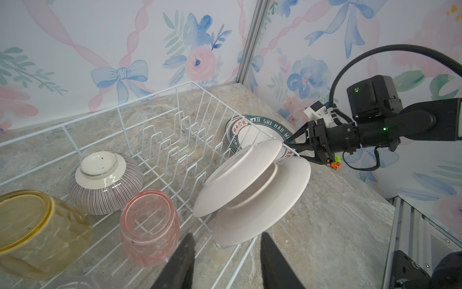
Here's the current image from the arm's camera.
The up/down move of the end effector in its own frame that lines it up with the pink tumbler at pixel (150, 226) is 8 cm down.
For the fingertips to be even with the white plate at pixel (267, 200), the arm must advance 10 cm.
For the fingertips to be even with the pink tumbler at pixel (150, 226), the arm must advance 8 cm.
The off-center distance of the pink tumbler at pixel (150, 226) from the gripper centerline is 9 cm left.
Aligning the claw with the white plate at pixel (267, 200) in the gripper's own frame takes 5 cm right and 6 cm down.
